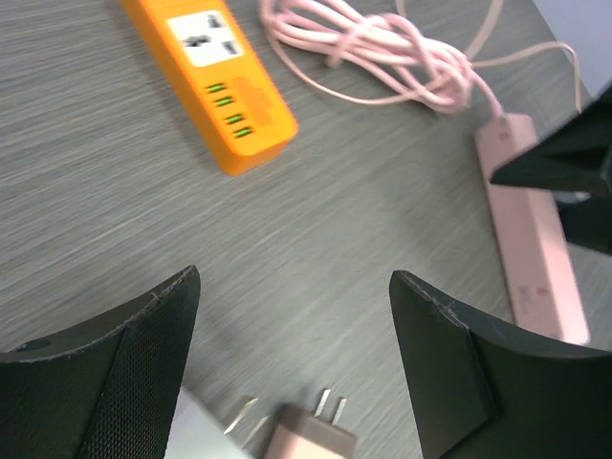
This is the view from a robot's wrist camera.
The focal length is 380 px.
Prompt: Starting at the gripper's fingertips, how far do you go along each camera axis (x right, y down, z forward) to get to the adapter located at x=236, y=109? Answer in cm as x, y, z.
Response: [-3.9, -9.2, 7.6]

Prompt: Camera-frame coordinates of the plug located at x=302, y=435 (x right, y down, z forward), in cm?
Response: [-0.2, 10.9, 19.9]

